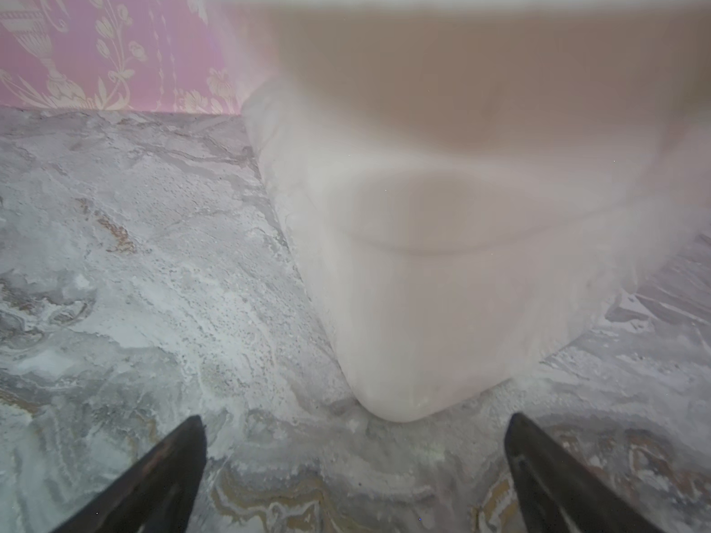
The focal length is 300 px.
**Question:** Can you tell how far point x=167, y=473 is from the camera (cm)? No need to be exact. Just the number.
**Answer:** 8

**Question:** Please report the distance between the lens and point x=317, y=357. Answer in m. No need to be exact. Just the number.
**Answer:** 0.19

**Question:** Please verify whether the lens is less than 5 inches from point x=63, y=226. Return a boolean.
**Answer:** False

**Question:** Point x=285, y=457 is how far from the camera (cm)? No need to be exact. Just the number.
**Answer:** 15

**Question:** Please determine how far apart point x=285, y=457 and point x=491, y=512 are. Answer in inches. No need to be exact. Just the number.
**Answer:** 4

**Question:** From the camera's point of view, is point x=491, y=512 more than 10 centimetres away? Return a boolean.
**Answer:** True

